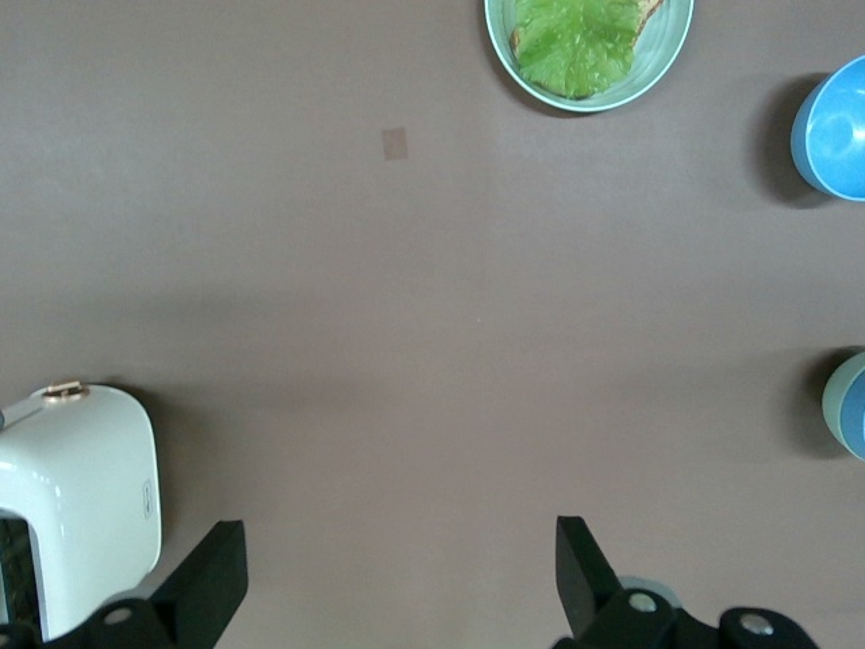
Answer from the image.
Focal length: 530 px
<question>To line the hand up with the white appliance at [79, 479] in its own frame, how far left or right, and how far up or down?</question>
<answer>left by 30.2 cm, down by 9.3 cm</answer>
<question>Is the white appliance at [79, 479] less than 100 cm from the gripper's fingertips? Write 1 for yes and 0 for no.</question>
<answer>1</answer>
